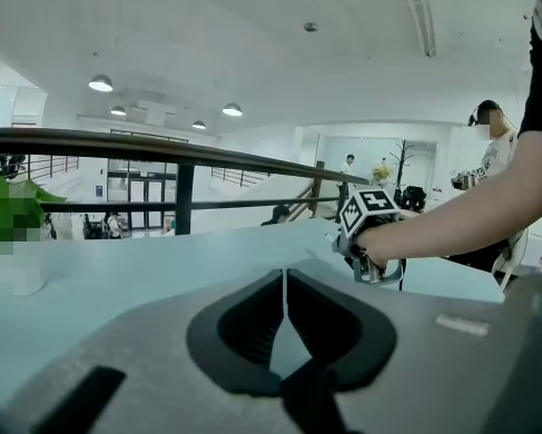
What's the depth to the surface at x=177, y=76?
[1] 0.76 m
[2] 1.60 m
[3] 3.37 m
[4] 0.36 m
[3] 3.37 m
Range to the surface at x=363, y=90?
[1] 1.43 m
[2] 3.69 m
[3] 0.89 m
[4] 2.30 m
[4] 2.30 m
From the viewpoint of this shot, is the surface at x=343, y=48 under 1 m away?
[1] Yes
[2] No
[2] No
the depth at the surface at x=328, y=142?
[1] 4.87 m
[2] 2.72 m
[1] 4.87 m
Depth check: is the surface at x=155, y=175 in front of the surface at x=390, y=49 from the camera's point of view?
[1] No
[2] Yes
[1] No
i need the depth for the surface at x=341, y=66
[1] 2.42 m
[2] 5.32 m
[1] 2.42 m
Measure how far the surface at x=328, y=142 and the surface at x=177, y=76 are from each other.
[1] 5.02 m
[2] 1.27 m
[3] 2.52 m
[1] 5.02 m
